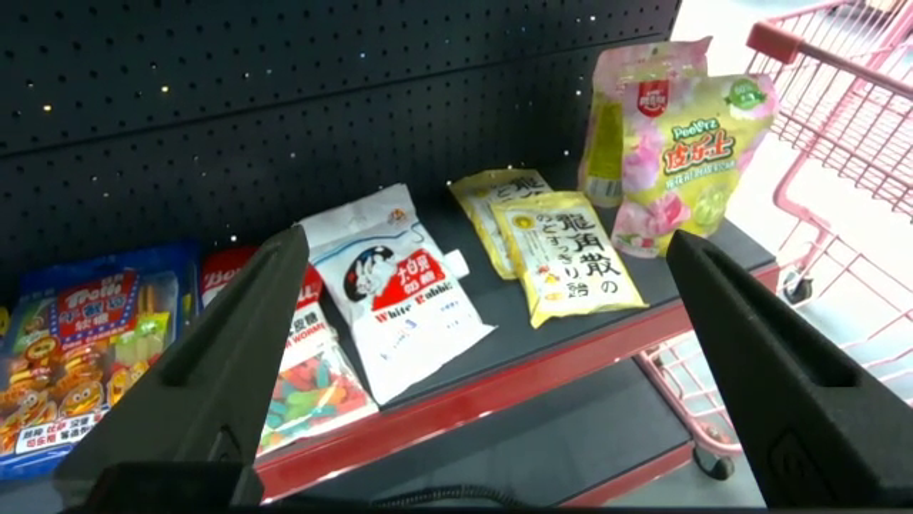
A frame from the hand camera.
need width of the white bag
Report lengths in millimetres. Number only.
123
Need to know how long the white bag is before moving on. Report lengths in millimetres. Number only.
213
